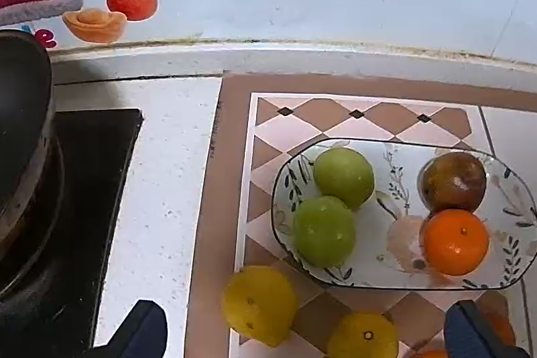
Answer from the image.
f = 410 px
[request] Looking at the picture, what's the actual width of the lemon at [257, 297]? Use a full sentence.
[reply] The real width of the lemon at [257, 297] is roughly 5.9 centimeters.
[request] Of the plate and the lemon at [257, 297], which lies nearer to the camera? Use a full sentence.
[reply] Of the plate and the lemon at [257, 297], the camera is closer to the lemon.
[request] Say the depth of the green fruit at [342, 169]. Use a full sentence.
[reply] Measured from the camera, the green fruit at [342, 169] is 37.0 centimeters away.
